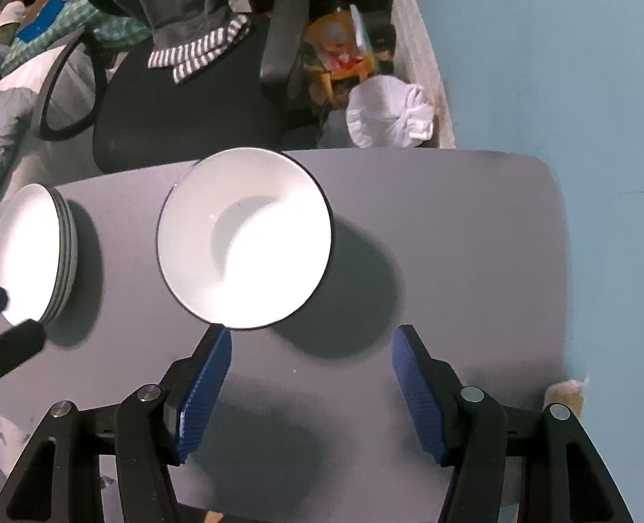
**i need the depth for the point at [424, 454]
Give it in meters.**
roughly 0.250 meters

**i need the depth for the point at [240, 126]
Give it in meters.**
roughly 0.520 meters

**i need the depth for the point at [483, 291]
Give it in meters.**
roughly 0.256 meters

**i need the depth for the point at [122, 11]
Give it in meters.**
roughly 0.453 meters

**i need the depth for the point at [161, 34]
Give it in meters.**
roughly 0.528 meters

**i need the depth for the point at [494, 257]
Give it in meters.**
roughly 0.257 meters

